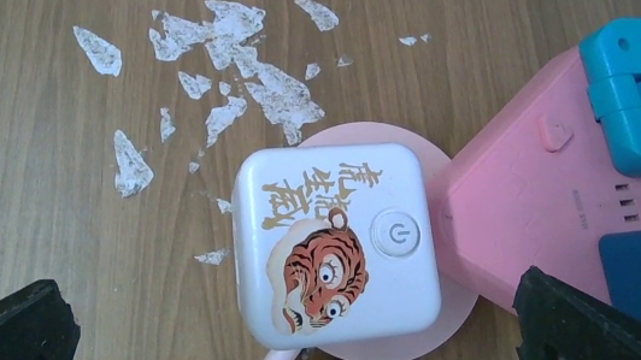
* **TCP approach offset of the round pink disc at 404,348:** 6 centimeters
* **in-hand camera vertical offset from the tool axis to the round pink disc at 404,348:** 8 centimeters down
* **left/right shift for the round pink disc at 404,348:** 4 centimeters to the right
